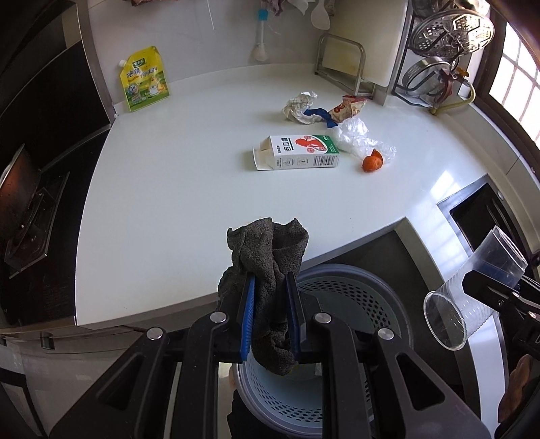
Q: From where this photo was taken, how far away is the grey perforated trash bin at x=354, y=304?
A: Looks like 34.3 centimetres.
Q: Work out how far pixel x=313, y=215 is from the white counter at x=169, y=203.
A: My estimate is 19.1 centimetres.
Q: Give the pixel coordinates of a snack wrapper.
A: x=348, y=107
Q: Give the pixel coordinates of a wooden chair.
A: This image doesn't seem to have a wooden chair in it.
